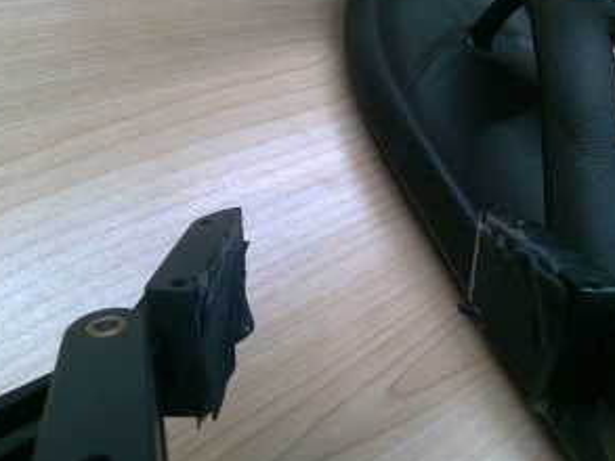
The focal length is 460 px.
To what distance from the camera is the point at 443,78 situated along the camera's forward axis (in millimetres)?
190

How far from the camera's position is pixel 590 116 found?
149 mm

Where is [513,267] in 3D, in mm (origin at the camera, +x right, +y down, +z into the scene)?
(41, 7, 90)

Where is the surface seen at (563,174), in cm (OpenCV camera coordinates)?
(8.4, -1.8, 14.7)

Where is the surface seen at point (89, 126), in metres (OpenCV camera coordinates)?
(-0.073, -0.035, 0.153)

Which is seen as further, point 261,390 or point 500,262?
point 261,390

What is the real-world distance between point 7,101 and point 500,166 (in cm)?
17.9

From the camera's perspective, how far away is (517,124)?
0.637 feet

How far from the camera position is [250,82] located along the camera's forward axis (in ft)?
0.59

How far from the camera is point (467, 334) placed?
16.9cm

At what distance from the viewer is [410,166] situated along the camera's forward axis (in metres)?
0.17

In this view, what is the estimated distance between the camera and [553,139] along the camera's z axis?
0.495 ft

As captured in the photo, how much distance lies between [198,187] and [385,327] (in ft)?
0.27

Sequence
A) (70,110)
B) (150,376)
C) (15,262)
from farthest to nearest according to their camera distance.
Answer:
(70,110) > (15,262) > (150,376)

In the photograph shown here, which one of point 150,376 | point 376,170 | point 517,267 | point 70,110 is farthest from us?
point 376,170

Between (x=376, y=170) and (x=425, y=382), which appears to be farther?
(x=376, y=170)

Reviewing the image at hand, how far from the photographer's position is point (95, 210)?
14.4 centimetres

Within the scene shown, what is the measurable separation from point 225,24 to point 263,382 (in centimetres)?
13.9

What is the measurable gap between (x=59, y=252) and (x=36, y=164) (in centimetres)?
3.0

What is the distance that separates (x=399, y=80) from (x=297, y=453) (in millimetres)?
138

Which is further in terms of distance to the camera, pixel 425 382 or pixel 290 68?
pixel 290 68

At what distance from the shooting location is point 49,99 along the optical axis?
15.2 centimetres

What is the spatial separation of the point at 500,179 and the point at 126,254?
141 mm
